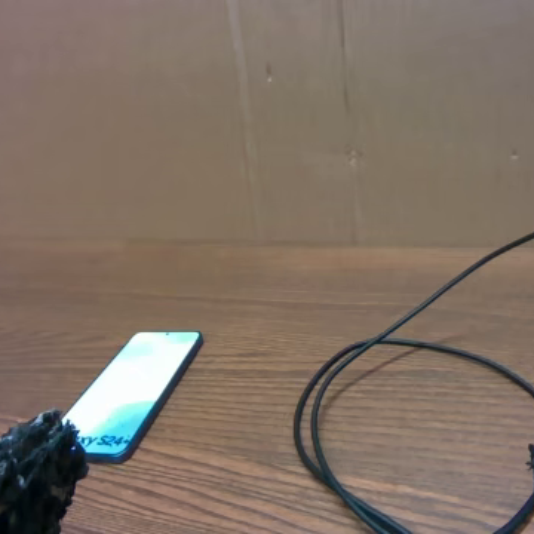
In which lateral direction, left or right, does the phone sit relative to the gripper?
It's left for the phone.
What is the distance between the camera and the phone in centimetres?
Somewhere near 38.5 centimetres.
